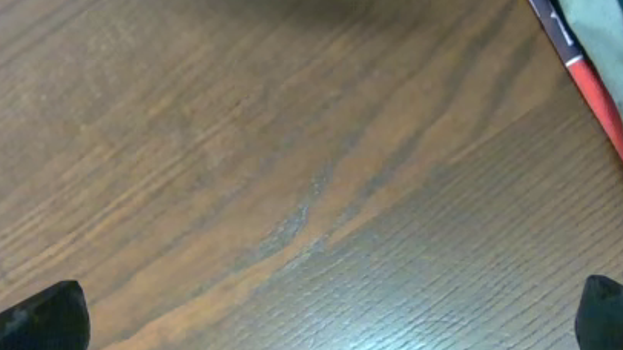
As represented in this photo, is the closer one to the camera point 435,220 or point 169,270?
point 435,220

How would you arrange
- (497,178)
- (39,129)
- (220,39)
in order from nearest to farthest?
(497,178), (220,39), (39,129)

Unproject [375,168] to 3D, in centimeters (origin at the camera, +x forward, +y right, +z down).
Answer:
(25.8, 3.3, -0.4)

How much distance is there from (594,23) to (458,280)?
5.31 inches

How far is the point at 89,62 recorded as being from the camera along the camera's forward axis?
0.944 ft

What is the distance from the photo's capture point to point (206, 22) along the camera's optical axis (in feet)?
0.899

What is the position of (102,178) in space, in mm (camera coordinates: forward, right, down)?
(287, -119, 2)

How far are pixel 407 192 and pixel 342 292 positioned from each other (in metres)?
0.061

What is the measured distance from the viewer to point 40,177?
0.967ft

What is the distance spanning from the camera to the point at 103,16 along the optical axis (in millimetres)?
286

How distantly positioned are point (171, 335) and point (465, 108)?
19.9cm

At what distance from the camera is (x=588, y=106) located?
237mm

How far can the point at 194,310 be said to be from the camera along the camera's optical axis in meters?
0.278

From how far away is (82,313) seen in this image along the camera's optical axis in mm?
99

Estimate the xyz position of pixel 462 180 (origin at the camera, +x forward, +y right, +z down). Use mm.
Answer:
(249, 76, 3)

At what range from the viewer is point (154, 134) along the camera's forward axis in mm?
281

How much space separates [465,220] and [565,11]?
108mm

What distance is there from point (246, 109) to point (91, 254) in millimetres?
121

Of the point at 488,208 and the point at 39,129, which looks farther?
the point at 39,129

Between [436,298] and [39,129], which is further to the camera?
[39,129]

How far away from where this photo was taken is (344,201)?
0.857 ft

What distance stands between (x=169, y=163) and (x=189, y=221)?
0.034 meters

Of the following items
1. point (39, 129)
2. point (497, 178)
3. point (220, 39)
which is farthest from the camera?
point (39, 129)
